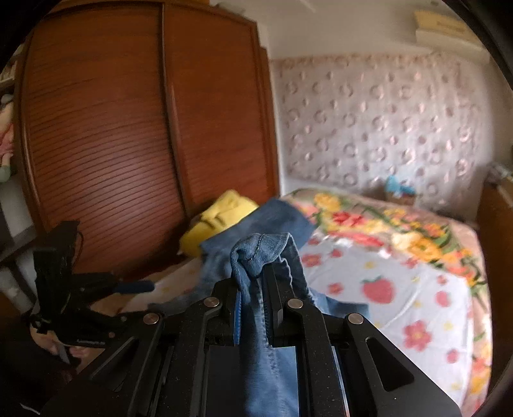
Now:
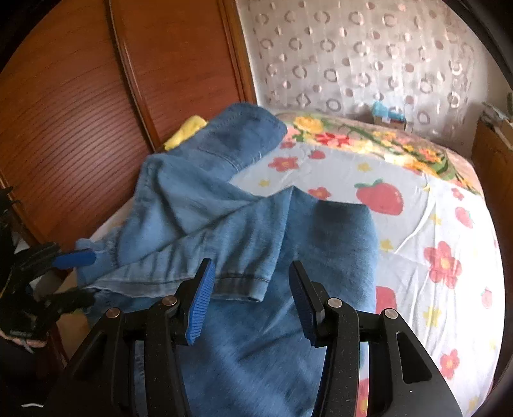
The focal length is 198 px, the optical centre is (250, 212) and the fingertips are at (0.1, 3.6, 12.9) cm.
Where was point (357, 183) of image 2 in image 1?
[363, 279]
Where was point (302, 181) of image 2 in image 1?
[323, 277]
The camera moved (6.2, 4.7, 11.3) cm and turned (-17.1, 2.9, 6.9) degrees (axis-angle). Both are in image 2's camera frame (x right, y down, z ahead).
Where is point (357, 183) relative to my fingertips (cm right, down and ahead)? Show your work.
Same point in image 1: (363, 279)
Lens distortion: too large to triangulate
Estimated depth ≈ 27.2 cm
Right of the camera ≈ 16.6 cm
Down from the camera ≈ -4.5 cm
Offset = (right, down, depth) - fingertips = (16.6, -4.5, 27.2) - (0.1, 3.6, 12.9) = (16.5, -8.1, 14.3) cm
Between the fingers? no
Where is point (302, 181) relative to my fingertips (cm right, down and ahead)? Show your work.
Same point in image 1: (323, 277)
Lens distortion: too large to triangulate
Estimated depth ≈ 29.9 cm
Right of the camera ≈ 8.0 cm
Down from the camera ≈ -4.9 cm
Offset = (right, down, depth) - fingertips = (8.0, -4.9, 29.9) - (0.1, 3.6, 12.9) = (7.9, -8.5, 17.0) cm
Between the fingers? no
